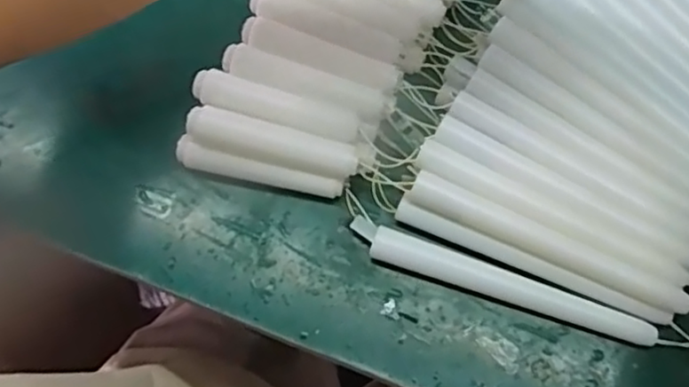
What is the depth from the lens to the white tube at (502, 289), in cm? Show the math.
Opposite edges: (351, 230), (658, 338)
Actual size across the line of sight ≈ 16.7 cm
Size in pixels = √((658 − 351)² + (338 − 230)²) = 325 px
Focal length ≈ 640 px
Distance = focal length × actual size / size in pixels = 640 × 16.7 / 325 = 32.9 cm
